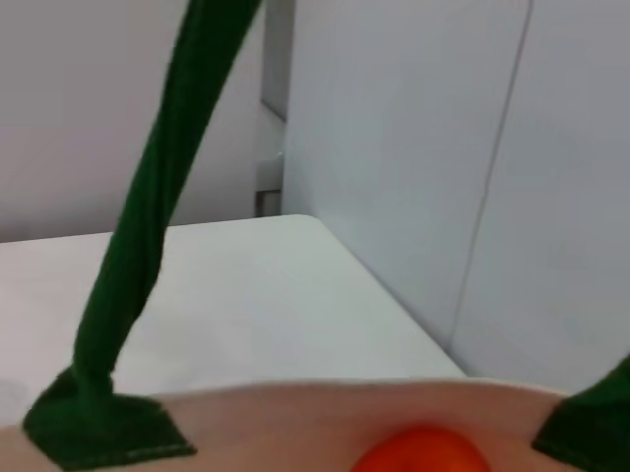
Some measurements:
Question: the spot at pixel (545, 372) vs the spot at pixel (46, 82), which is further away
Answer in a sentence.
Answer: Between the spot at pixel (46, 82) and the spot at pixel (545, 372), the one that lies farther from the camera is the spot at pixel (46, 82).

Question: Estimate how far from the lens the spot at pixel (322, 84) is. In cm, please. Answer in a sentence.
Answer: In camera coordinates, the spot at pixel (322, 84) has a depth of 68.8 centimeters.

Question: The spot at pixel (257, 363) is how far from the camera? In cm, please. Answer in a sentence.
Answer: The spot at pixel (257, 363) lies at roughly 47.9 centimeters from the camera.

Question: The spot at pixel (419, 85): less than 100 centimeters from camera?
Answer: yes

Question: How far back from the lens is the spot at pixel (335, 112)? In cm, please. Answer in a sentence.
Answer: The depth of the spot at pixel (335, 112) is 66.7 centimeters.

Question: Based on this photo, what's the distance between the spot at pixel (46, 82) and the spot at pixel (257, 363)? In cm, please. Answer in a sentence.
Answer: A straight line from the spot at pixel (46, 82) to the spot at pixel (257, 363) would be 38.8 centimeters long.

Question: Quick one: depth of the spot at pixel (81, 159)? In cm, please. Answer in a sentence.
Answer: The spot at pixel (81, 159) lies at roughly 68.6 centimeters from the camera.

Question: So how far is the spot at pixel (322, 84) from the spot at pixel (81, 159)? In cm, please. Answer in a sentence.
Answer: Taking depth into account, the spot at pixel (322, 84) and the spot at pixel (81, 159) are 28.9 centimeters apart.

